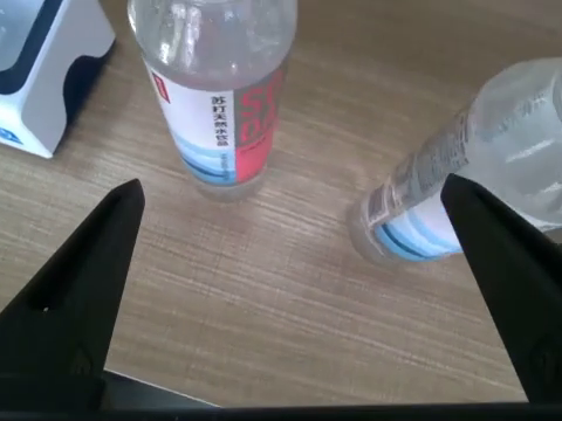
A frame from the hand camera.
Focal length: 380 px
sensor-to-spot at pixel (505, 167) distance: 136 millimeters
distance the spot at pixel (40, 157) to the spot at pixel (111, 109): 60 millimeters
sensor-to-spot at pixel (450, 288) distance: 279 millimeters
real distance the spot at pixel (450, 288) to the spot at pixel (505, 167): 165 millimeters
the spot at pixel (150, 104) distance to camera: 283 millimeters
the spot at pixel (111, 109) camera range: 277 millimeters
